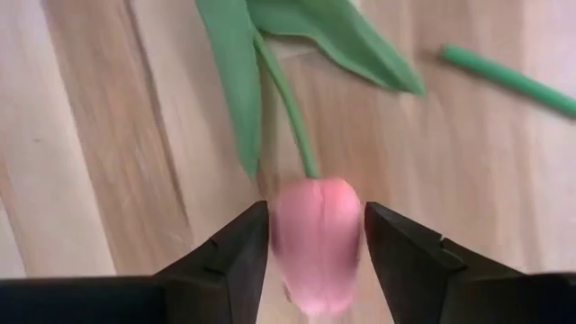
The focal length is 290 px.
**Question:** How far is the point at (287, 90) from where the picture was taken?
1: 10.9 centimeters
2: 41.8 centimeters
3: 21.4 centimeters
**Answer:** 1: 10.9 centimeters

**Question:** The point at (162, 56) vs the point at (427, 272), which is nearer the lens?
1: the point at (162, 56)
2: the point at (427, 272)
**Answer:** 2: the point at (427, 272)

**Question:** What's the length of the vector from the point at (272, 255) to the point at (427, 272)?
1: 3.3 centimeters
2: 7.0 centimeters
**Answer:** 2: 7.0 centimeters

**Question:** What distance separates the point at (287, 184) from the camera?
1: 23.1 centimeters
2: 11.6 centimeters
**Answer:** 2: 11.6 centimeters

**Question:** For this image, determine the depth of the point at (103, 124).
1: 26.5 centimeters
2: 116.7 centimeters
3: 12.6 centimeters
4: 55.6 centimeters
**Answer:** 3: 12.6 centimeters

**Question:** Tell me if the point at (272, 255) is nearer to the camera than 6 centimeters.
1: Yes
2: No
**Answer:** 2: No

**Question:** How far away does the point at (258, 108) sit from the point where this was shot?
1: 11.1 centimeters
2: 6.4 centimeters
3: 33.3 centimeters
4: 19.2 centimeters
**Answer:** 1: 11.1 centimeters

